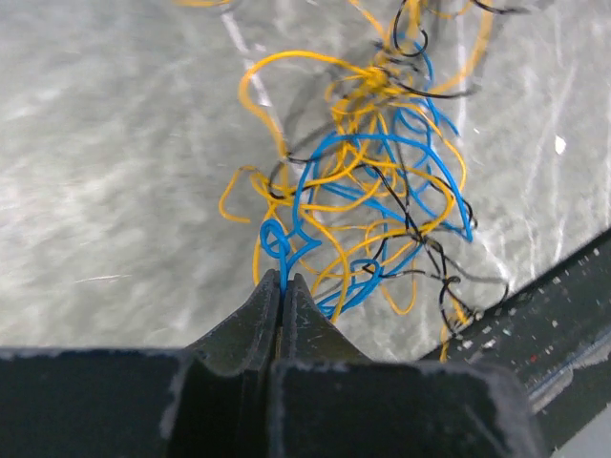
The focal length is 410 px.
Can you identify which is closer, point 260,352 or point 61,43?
point 260,352

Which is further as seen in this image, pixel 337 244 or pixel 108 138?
pixel 337 244

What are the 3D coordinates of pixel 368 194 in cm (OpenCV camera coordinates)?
(3.4, -1.9, 22.4)

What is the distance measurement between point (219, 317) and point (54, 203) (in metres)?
0.089

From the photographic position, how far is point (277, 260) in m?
0.209

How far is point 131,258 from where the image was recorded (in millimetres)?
187

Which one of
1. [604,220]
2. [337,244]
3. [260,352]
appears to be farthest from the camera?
[604,220]

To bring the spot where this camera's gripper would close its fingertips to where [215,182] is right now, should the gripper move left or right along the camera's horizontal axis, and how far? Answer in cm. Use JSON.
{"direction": "left", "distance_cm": 3.6}

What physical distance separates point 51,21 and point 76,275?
10.6 centimetres

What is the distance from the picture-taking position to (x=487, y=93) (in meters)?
0.245

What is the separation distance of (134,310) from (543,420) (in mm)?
276

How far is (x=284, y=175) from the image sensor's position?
20.7 cm

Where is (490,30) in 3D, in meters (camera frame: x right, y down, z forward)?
(0.109, -0.117, 0.242)

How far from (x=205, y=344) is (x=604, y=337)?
32.3cm

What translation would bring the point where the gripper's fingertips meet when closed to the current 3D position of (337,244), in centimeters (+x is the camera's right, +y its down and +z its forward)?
(2.3, -1.0, 7.1)

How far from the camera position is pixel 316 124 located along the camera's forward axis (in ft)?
0.691

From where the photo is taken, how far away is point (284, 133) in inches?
8.08

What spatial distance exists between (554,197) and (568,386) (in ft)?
0.439

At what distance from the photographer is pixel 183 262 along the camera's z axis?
0.639 feet

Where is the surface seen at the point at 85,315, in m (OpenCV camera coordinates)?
(-0.098, 0.039, 0.182)

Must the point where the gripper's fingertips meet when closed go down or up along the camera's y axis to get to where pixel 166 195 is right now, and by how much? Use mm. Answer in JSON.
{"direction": "up", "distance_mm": 34}

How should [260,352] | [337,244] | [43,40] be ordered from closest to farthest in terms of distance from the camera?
[260,352]
[43,40]
[337,244]

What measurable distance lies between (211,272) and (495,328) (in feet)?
0.603

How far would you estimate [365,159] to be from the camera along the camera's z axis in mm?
222

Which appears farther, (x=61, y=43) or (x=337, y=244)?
(x=337, y=244)

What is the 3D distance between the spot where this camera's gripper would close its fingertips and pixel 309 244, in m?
0.066

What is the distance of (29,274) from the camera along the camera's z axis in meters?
0.173
